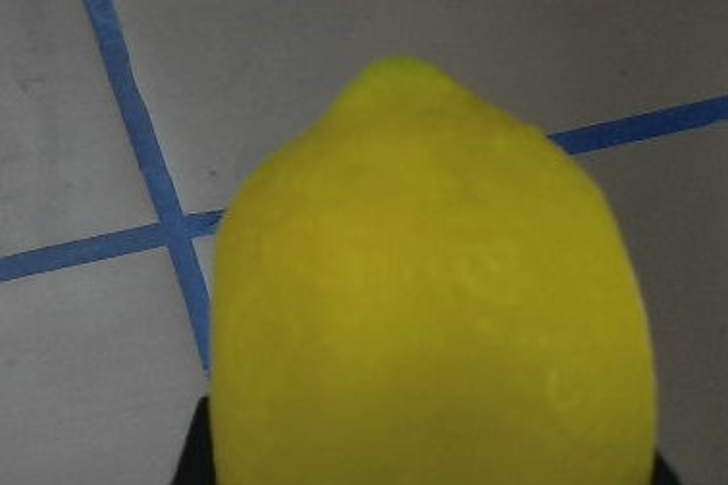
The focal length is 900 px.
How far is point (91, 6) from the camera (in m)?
0.32
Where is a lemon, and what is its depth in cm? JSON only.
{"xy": [436, 385], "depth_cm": 11.2}
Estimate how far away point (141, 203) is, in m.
0.34
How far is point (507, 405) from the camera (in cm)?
11.2
